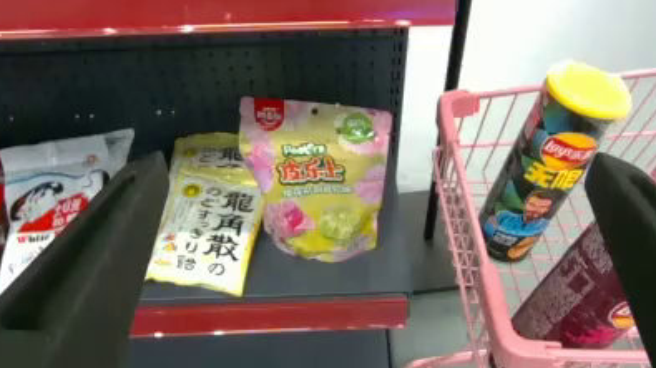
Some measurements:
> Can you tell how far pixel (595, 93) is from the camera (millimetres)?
431
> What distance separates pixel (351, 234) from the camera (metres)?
0.65
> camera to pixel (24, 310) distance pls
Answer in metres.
0.08
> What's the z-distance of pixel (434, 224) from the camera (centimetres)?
126
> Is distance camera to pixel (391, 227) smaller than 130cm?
yes
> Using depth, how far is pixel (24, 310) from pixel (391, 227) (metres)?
0.64
